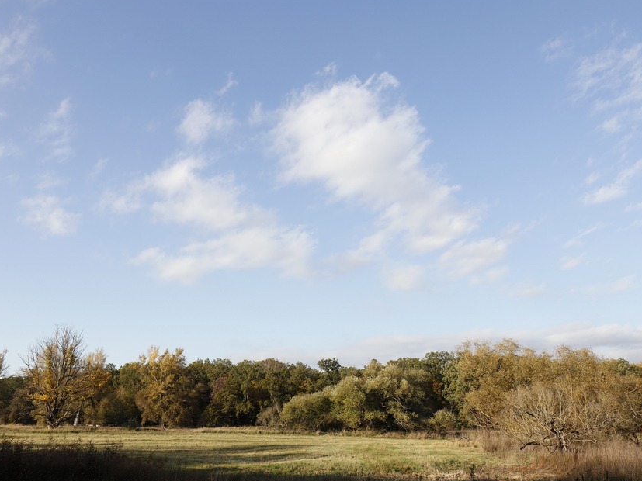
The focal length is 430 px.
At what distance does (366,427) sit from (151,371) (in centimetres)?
3206

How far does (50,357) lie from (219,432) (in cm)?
2274

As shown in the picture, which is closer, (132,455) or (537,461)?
(132,455)

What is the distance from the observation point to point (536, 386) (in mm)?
29078

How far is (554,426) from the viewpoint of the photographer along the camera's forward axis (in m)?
24.7

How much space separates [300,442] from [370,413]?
58.4 ft

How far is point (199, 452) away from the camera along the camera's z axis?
27069mm

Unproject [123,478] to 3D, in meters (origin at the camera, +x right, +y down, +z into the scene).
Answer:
(-6.66, 8.01, 14.09)

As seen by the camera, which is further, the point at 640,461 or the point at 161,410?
the point at 161,410

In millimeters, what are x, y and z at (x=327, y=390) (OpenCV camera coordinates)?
(822, 21887, 61787)

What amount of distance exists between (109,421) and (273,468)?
5347 cm

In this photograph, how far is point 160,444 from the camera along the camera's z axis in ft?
101

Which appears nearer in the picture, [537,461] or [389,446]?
[537,461]

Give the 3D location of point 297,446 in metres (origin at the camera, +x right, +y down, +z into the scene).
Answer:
(-1.96, 17.02, 34.97)

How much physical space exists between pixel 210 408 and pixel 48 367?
2361 centimetres

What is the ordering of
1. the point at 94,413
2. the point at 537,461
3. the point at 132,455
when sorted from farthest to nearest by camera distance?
the point at 94,413 > the point at 537,461 > the point at 132,455

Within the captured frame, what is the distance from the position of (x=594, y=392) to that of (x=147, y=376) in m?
55.6

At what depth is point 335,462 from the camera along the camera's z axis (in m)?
23.3

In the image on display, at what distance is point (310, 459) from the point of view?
24.8 meters

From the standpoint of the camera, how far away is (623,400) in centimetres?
3560

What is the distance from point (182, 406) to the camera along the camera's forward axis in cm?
5992

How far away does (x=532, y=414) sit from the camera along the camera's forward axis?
25437 mm

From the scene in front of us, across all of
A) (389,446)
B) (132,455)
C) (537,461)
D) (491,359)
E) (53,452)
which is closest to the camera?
(53,452)
